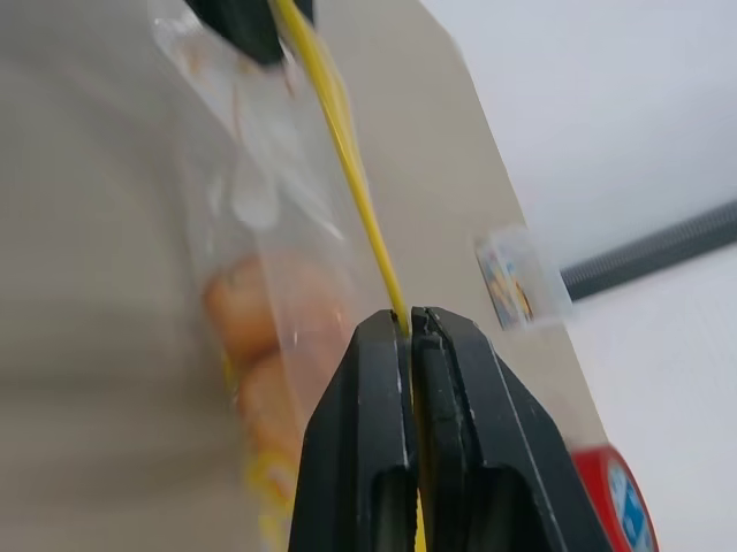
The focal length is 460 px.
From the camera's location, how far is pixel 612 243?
0.74m

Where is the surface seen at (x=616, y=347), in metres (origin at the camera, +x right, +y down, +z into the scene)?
(0.402, 0.116, 0.719)

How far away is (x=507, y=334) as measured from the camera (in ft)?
1.40

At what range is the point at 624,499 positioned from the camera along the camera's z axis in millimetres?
381

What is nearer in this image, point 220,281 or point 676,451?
point 220,281

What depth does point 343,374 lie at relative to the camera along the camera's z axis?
7.1 centimetres

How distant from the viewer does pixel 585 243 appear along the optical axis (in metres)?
0.77

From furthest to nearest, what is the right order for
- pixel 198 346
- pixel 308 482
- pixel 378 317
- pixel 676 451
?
pixel 676 451, pixel 198 346, pixel 378 317, pixel 308 482

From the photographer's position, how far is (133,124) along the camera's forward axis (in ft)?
0.65

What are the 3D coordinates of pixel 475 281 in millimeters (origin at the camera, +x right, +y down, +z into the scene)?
(102, 5, 419)

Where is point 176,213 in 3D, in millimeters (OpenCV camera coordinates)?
(-80, -26, 193)

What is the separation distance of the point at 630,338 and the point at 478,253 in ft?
1.39

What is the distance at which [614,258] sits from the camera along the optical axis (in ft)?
2.41

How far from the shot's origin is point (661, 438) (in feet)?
2.13

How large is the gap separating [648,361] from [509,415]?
0.76 meters

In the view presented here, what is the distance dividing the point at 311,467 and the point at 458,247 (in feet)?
1.24

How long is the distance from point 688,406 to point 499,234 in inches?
15.83

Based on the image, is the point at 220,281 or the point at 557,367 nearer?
the point at 220,281

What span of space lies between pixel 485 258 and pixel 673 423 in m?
0.45

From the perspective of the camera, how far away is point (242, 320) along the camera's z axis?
177 millimetres

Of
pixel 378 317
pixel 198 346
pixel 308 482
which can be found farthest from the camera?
pixel 198 346

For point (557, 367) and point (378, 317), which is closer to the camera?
point (378, 317)

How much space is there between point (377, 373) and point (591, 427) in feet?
1.69
